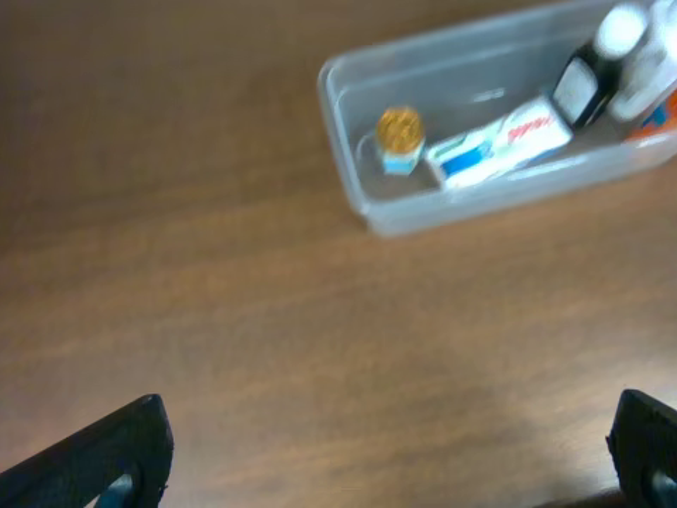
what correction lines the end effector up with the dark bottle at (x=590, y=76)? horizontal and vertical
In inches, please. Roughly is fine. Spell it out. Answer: Right: six inches, then up: two inches
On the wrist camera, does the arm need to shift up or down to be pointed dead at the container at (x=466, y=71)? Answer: Up
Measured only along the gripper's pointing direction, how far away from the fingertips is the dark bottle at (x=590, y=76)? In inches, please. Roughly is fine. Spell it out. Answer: Thirteen inches
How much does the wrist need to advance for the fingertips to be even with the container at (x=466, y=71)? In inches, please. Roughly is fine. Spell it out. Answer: Fourteen inches
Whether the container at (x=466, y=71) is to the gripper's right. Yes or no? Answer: Yes
